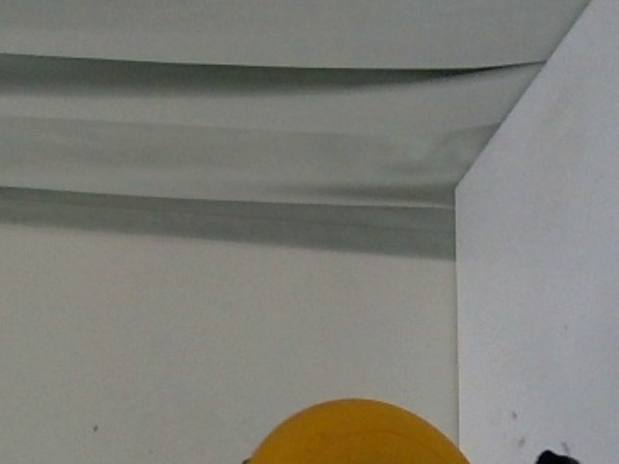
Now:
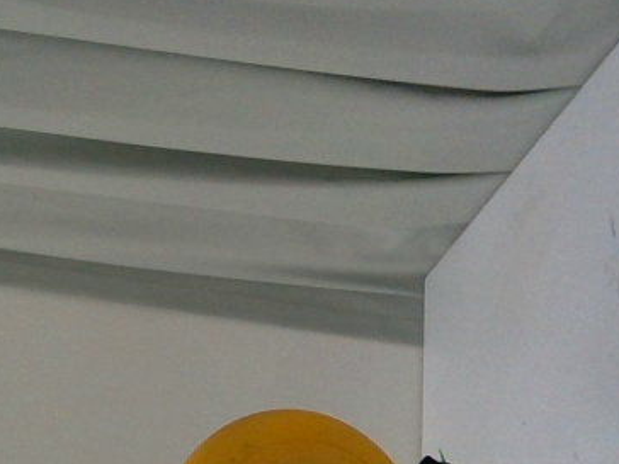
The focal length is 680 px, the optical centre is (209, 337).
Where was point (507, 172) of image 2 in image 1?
[542, 61]
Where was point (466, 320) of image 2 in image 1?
[501, 226]
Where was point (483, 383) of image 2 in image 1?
[521, 290]
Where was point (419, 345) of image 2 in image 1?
[451, 258]
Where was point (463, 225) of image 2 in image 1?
[494, 125]
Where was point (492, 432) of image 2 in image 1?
[532, 340]
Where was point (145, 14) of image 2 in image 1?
out of view
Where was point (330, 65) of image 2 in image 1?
out of view
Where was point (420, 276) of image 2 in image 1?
[451, 185]
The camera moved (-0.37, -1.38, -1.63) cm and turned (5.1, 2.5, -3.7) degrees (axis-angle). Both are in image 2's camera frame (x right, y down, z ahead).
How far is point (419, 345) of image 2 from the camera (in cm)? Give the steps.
Match in image 1: (451, 258)
Lens distortion: small
Corrected for the turn = (451, 258) rotated by (-5.1, -2.5, 3.7) degrees = (419, 334)
Shift in y = 334 - 345 = -11 px
Pixels from centre = 334 - 337 = -3 px
Depth = (focal length × move down - pixels from centre × move ahead) / shift = (680 × (-1.38) - (-3) × (-1.63)) / (-11) = (-938.4 - 4.89) / (-11) = -943.29 / (-11) = 85.8 cm
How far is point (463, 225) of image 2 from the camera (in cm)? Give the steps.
Match in image 1: (494, 125)
Lens distortion: small
Corrected for the turn = (494, 125) rotated by (-5.1, -2.5, 3.7) degrees = (465, 210)
Shift in y = 210 - 225 = -15 px
Pixels from centre = 210 - 337 = -127 px
Depth = (focal length × move down - pixels from centre × move ahead) / shift = (680 × (-1.38) - (-127) × (-1.63)) / (-15) = (-938.4 - 207.01) / (-15) = -1145.41 / (-15) = 76.4 cm
